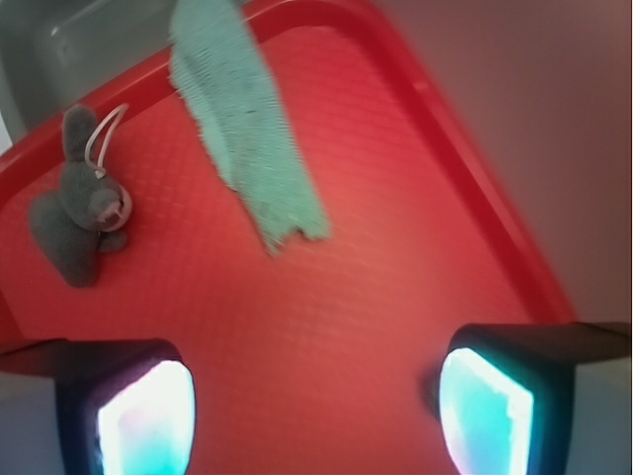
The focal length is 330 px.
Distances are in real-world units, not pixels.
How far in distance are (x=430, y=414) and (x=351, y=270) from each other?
99 mm

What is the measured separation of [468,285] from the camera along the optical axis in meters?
0.196

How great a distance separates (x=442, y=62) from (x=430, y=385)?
0.205 meters

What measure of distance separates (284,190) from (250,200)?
19 millimetres

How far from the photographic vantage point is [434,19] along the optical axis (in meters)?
0.208

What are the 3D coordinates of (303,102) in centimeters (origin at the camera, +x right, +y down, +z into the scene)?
(0.1, -8.4, 19.5)

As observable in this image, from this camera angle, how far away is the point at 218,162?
0.187m

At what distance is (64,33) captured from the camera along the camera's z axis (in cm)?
23.2

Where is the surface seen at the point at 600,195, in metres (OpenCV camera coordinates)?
(0.210, -0.033, 0.209)

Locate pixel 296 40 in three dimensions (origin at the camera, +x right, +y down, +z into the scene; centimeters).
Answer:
(-0.3, -12.5, 19.6)

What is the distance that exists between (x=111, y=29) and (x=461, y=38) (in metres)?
0.257

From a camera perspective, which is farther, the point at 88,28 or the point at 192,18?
the point at 88,28

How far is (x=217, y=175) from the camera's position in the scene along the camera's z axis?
0.189m

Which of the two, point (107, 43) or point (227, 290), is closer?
point (227, 290)

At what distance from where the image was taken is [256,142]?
179 millimetres

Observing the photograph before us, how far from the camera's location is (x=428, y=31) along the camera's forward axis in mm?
207

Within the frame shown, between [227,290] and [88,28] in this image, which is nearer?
[227,290]

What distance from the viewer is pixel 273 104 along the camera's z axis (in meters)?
0.178

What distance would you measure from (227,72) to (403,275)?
15.3cm

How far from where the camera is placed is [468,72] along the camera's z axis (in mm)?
208

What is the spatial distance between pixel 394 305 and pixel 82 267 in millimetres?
173
